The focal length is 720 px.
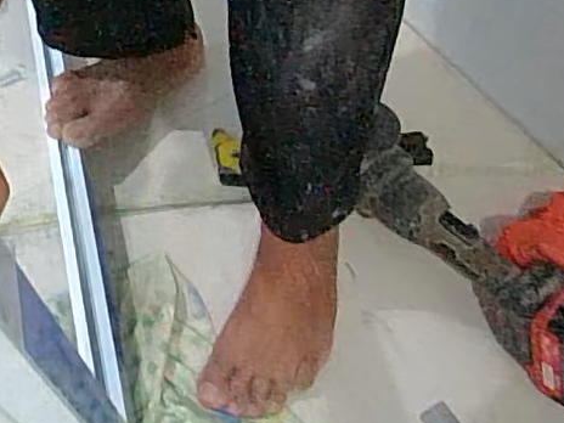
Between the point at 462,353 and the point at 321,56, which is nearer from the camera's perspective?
the point at 321,56

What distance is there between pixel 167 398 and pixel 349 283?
0.229 metres

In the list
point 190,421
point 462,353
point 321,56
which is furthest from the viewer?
point 462,353

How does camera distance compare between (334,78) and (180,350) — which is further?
(180,350)

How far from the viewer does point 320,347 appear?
711 millimetres

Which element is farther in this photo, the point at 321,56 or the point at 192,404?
the point at 192,404

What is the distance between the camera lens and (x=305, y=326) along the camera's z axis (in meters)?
0.711

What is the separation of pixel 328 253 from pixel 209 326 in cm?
14.7

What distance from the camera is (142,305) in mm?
736

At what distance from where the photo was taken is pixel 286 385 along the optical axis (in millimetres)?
683

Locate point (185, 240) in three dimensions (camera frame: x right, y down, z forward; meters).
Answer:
(-0.111, 0.033, 0.818)

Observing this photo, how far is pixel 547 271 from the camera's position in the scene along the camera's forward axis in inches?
27.01

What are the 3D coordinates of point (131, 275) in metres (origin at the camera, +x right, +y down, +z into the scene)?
(-0.162, 0.069, 0.764)

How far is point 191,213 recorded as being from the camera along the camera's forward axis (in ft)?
2.759

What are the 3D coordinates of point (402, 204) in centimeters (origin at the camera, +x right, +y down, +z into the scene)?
(12.7, -0.7, 77.7)

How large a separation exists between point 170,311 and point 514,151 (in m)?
0.435

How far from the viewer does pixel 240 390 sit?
678 millimetres

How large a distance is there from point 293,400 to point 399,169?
0.270m

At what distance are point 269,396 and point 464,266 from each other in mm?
232

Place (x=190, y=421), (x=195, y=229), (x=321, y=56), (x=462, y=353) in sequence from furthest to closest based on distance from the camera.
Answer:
(x=195, y=229) → (x=462, y=353) → (x=190, y=421) → (x=321, y=56)

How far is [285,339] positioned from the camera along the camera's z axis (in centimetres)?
69.9

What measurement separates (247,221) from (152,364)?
8.49 inches

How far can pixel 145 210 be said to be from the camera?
0.834 m
